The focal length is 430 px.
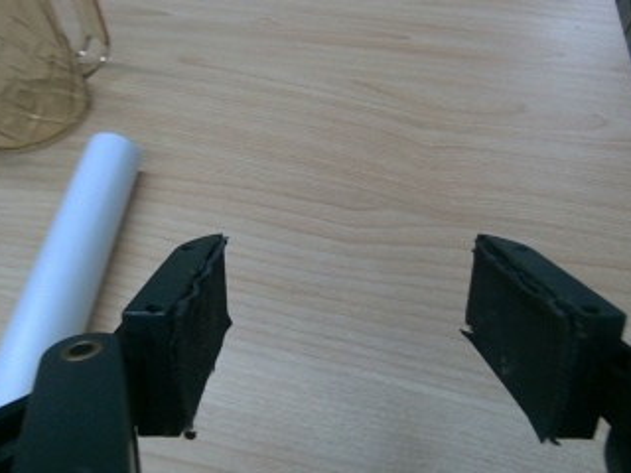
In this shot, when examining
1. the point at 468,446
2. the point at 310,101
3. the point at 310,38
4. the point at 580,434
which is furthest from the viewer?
the point at 310,38

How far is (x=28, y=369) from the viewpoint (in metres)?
0.140

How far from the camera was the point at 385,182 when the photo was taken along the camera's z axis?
0.208m

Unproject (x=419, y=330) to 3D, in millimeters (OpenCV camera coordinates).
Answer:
(39, 36, 163)

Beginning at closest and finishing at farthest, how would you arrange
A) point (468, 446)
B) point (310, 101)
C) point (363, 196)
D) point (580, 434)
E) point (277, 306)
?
point (580, 434)
point (468, 446)
point (277, 306)
point (363, 196)
point (310, 101)

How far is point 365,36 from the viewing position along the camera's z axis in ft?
0.941

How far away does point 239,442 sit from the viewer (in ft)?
0.464

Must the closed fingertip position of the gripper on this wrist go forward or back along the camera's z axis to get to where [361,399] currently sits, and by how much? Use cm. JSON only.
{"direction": "forward", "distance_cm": 3.6}

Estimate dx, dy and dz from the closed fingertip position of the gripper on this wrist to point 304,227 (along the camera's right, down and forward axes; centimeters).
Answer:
(-1.2, -1.0, 8.1)

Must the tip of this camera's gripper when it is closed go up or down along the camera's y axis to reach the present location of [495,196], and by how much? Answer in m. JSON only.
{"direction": "up", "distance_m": 0.025}

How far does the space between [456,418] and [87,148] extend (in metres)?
0.192

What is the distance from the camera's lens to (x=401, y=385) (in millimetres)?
151

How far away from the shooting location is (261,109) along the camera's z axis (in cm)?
24.4

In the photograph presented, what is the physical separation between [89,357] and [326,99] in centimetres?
21.2

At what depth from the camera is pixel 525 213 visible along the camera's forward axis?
194 mm

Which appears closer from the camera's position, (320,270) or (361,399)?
(361,399)

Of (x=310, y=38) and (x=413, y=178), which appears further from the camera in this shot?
(x=310, y=38)

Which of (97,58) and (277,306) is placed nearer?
(277,306)

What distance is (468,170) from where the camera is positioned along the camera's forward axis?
8.31 inches

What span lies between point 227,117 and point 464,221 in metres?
0.140

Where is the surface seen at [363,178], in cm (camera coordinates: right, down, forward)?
(2.4, -2.9, 21.0)

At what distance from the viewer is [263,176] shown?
8.38 inches

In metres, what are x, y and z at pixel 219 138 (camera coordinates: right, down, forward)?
(-0.051, -0.053, 0.230)

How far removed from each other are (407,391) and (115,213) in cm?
13.9

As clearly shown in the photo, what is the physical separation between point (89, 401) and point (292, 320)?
0.114 m

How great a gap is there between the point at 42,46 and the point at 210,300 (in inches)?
7.80

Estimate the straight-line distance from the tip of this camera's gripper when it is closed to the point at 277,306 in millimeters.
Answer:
66
